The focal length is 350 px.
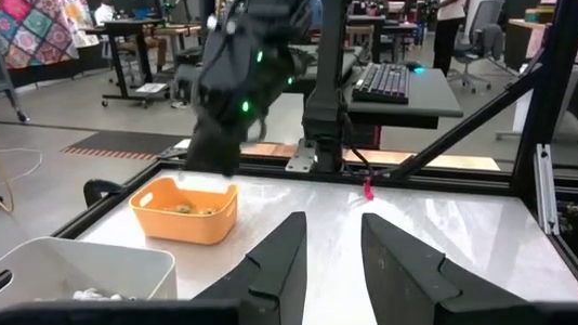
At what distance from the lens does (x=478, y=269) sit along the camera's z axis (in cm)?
45.6

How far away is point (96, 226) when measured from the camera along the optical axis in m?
0.577

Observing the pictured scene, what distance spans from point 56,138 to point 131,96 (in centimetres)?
108.5

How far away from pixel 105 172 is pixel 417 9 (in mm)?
3663

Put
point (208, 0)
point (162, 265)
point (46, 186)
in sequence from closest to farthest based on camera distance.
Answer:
point (162, 265), point (208, 0), point (46, 186)

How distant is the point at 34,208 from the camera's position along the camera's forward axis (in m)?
2.264

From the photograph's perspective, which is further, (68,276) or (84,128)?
(84,128)

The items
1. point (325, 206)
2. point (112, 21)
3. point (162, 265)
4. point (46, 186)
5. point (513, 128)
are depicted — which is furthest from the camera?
point (112, 21)

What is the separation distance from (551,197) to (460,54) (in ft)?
13.973

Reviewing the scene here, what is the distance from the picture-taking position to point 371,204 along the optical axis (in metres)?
0.611

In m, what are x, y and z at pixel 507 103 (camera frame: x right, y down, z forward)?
(0.358, -0.097, 0.558)

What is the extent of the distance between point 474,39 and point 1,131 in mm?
5356

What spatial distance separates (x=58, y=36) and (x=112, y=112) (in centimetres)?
223.7

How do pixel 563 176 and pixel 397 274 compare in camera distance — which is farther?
pixel 563 176

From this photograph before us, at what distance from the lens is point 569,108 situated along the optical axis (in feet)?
10.020

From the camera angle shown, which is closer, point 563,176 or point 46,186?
point 563,176

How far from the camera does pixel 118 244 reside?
0.537 meters

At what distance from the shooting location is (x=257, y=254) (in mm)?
76

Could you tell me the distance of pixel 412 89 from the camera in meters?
1.087

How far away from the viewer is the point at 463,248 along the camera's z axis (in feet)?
1.619

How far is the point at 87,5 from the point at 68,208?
14.804ft

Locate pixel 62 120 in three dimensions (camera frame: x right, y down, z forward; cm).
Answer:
(-241.6, -44.4, 381.8)

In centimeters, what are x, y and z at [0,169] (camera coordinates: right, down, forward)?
(-223.3, 5.5, 278.3)
